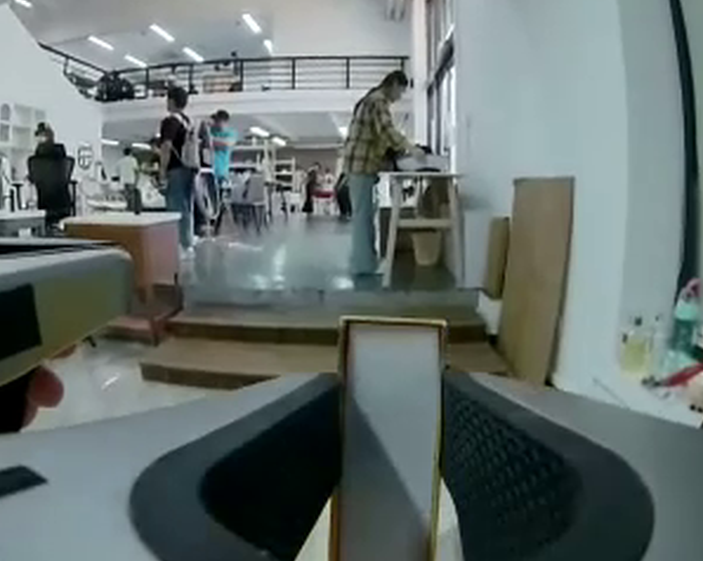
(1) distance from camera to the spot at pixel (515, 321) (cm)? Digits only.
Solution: 172
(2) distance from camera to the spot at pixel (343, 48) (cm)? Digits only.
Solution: 364
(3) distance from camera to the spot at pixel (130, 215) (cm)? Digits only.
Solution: 209
